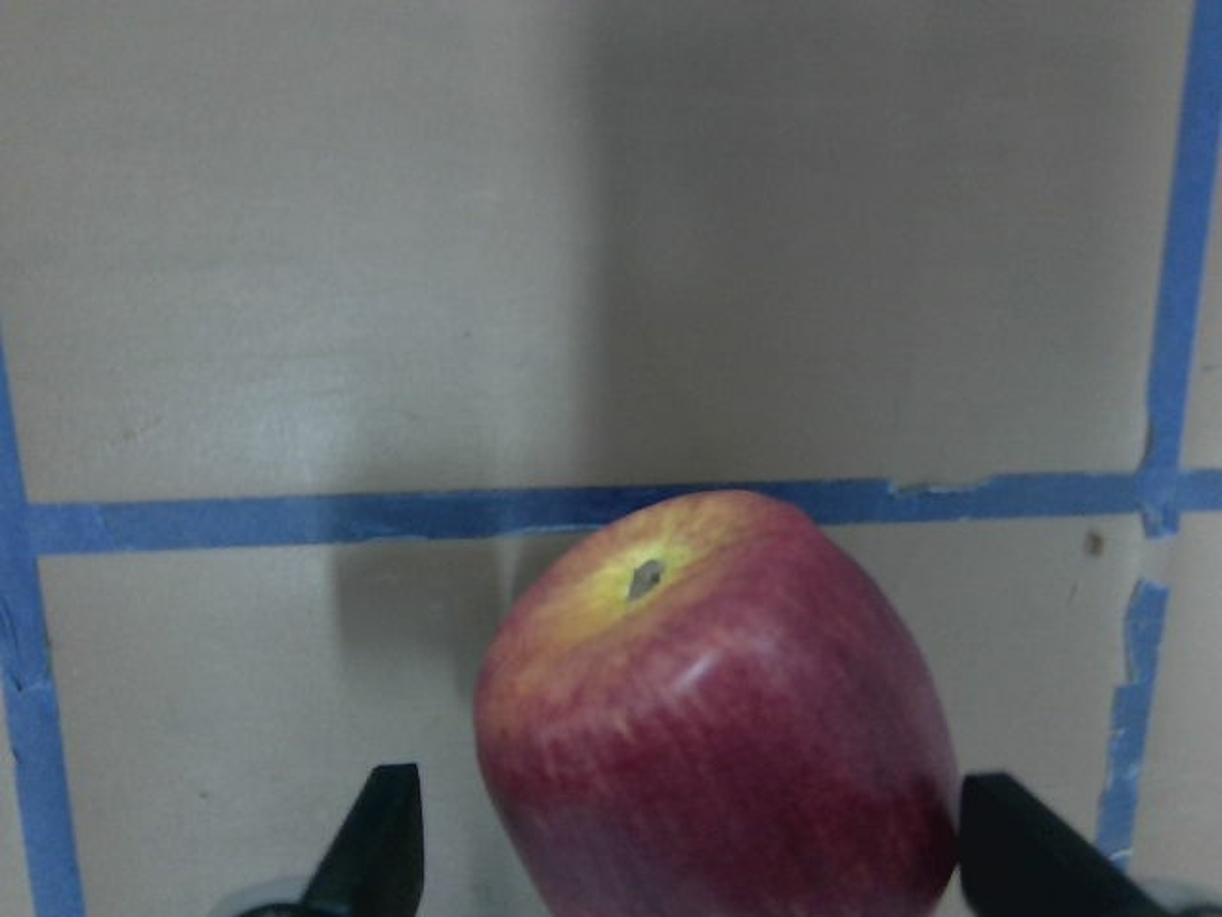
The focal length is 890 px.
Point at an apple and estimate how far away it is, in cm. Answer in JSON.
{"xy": [715, 740], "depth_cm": 12.7}
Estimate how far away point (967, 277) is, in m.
0.181
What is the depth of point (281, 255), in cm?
16.4
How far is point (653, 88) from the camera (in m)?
0.166
